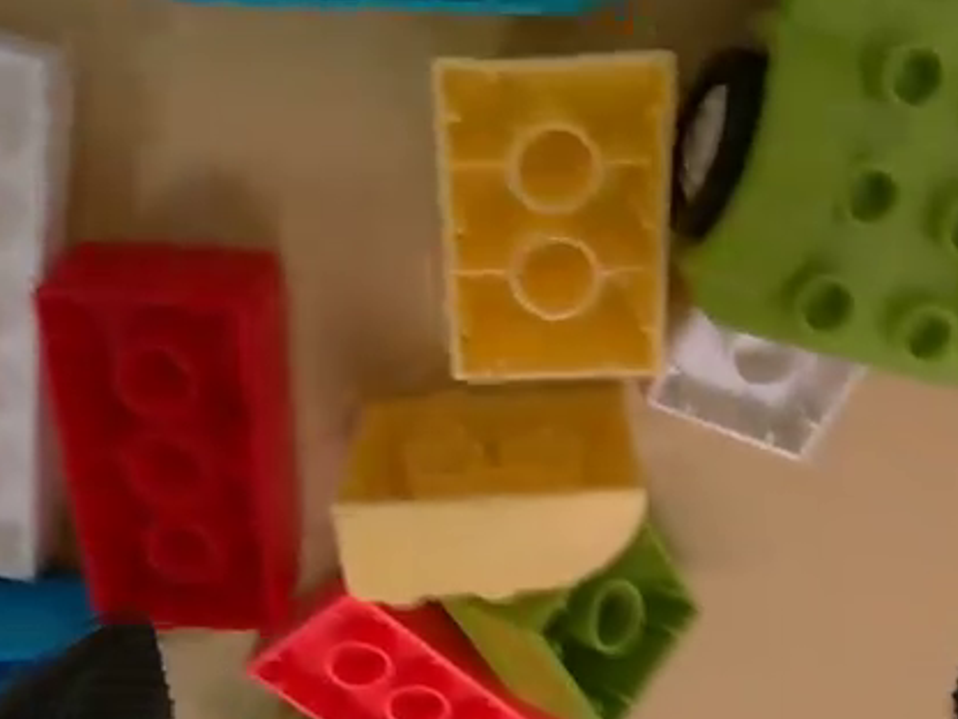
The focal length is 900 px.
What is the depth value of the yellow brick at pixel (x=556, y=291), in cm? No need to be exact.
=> 14 centimeters
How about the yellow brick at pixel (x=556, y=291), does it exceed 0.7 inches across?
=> yes
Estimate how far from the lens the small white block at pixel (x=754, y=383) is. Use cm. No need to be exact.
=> 16 centimeters
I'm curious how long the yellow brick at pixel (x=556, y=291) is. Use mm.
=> 48 millimeters
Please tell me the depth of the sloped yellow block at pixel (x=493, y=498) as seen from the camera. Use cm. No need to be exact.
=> 14 centimeters
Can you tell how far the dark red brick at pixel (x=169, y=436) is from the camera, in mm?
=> 144 millimeters
